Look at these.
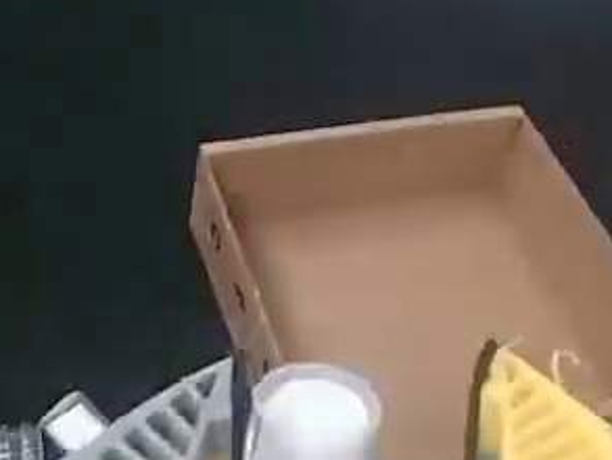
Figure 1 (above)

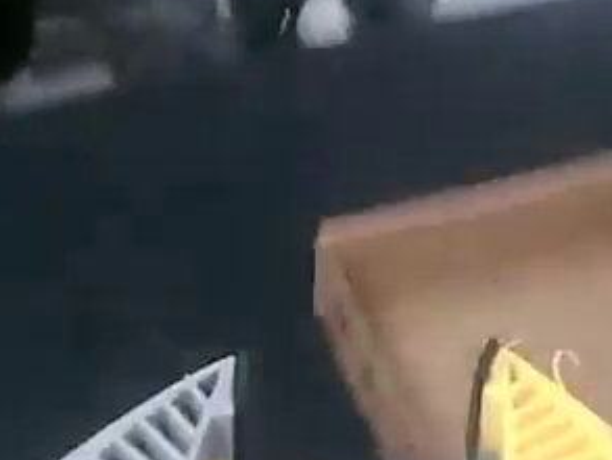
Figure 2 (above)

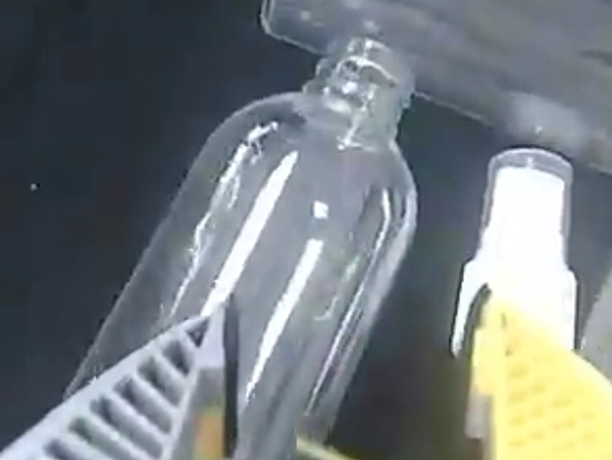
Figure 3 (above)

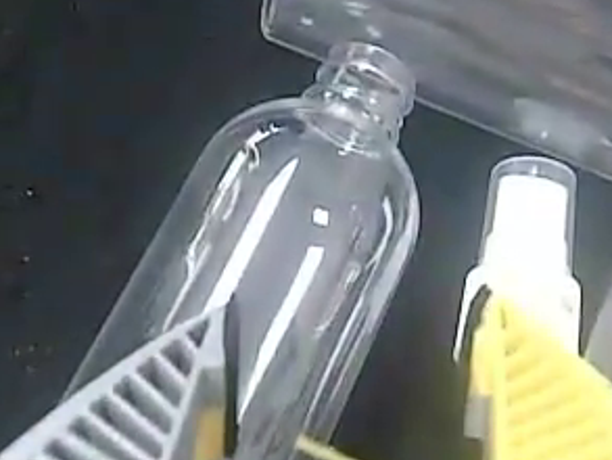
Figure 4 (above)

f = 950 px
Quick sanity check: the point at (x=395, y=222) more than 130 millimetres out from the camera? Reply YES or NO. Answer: YES.
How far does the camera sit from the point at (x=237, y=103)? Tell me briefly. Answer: Roughly 201 millimetres.
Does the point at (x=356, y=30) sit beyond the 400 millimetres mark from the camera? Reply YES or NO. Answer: NO.
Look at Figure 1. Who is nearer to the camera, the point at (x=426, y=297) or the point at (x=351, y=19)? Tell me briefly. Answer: The point at (x=426, y=297).
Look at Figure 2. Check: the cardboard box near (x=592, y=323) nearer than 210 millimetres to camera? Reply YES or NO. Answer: NO.
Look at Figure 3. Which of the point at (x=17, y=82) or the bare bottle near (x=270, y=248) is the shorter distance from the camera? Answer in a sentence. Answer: The bare bottle near (x=270, y=248) is in front.
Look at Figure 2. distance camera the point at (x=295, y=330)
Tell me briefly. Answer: Around 434 millimetres.
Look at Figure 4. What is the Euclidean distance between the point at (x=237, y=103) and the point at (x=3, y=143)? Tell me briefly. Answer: Around 48 millimetres, point to point.
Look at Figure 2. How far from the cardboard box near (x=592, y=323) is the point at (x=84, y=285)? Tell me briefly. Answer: ~237 millimetres
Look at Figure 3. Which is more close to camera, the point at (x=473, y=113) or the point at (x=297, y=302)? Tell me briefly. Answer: the point at (x=297, y=302)
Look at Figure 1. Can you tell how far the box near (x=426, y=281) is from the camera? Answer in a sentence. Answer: Its depth is about 440 millimetres.
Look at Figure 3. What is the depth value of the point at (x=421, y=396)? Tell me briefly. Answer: Estimated at 189 millimetres.
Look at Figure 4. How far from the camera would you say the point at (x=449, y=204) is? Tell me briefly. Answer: Around 201 millimetres.
